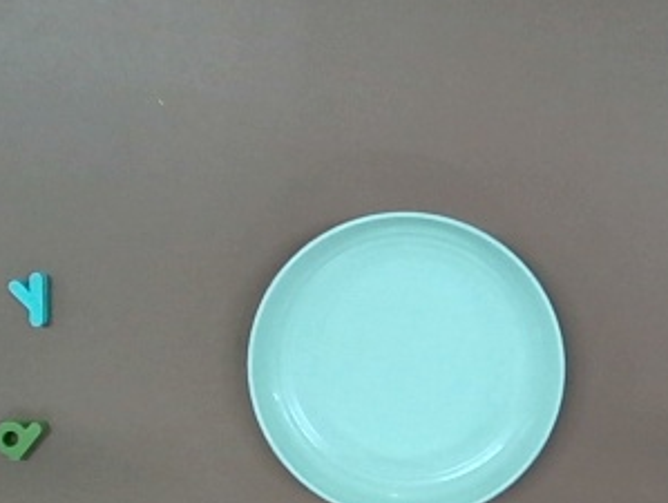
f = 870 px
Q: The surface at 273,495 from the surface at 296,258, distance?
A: 16.6 centimetres
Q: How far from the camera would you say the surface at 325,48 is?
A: 55.2 centimetres
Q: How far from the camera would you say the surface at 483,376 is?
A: 54.7 centimetres
